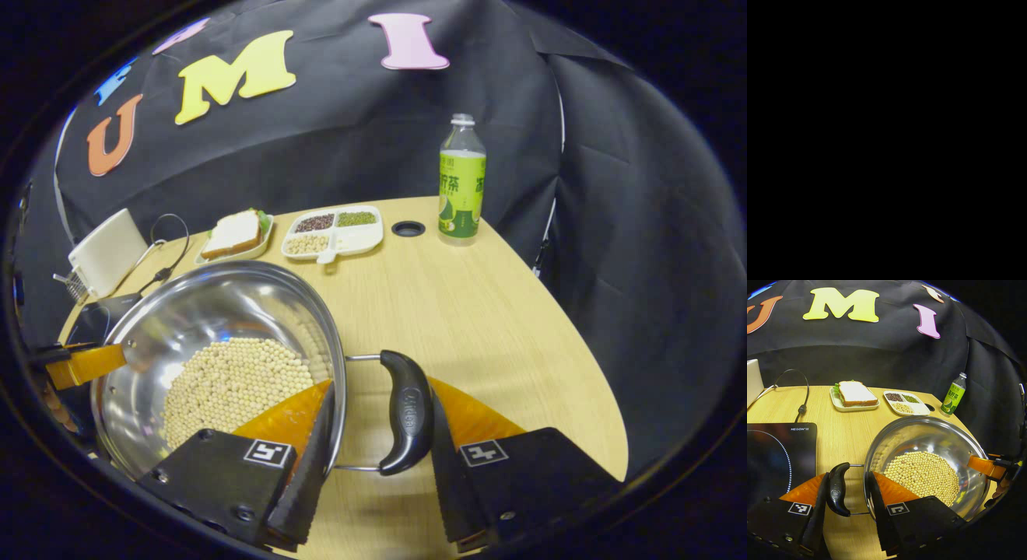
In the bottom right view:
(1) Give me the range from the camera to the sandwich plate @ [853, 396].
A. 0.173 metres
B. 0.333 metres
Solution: B. 0.333 metres
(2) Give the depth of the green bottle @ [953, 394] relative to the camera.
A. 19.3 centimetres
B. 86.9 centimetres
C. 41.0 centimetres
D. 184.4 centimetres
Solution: C. 41.0 centimetres
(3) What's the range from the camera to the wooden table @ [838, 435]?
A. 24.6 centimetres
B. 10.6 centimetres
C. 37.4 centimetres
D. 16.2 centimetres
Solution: A. 24.6 centimetres
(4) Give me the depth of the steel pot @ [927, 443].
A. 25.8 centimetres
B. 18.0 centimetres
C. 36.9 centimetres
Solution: A. 25.8 centimetres
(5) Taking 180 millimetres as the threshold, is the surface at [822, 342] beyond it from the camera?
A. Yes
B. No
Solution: A. Yes
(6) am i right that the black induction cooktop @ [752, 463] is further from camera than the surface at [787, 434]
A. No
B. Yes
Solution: A. No
